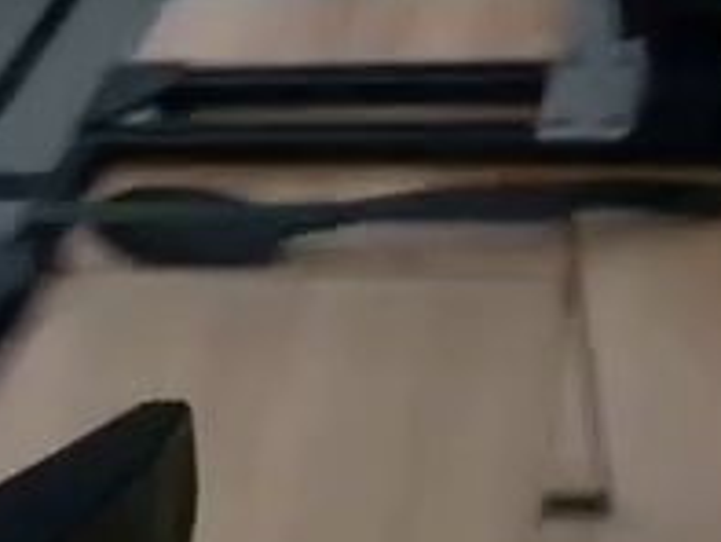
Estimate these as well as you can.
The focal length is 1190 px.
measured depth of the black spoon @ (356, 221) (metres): 0.675
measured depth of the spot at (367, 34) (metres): 0.810
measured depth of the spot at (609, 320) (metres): 0.591
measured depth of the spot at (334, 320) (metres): 0.426
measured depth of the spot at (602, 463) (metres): 0.533
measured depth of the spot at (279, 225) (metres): 0.679
